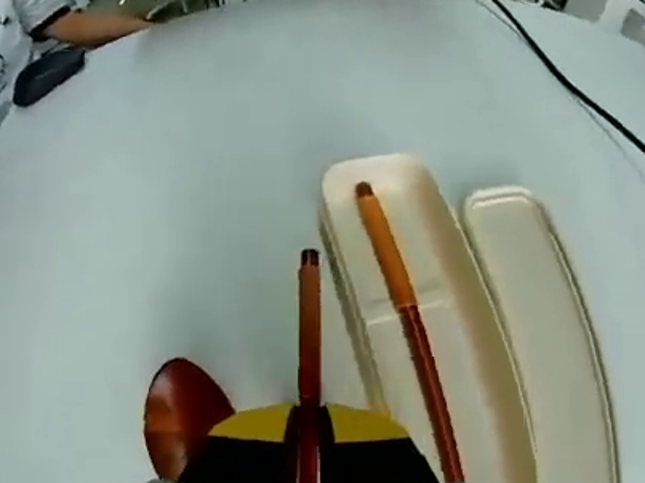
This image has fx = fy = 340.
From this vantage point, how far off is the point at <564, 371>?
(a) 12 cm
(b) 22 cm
a
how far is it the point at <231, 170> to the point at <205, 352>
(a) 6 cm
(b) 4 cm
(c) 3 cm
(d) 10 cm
d
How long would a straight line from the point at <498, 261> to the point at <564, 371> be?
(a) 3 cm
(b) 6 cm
b
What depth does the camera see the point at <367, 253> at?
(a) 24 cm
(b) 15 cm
b
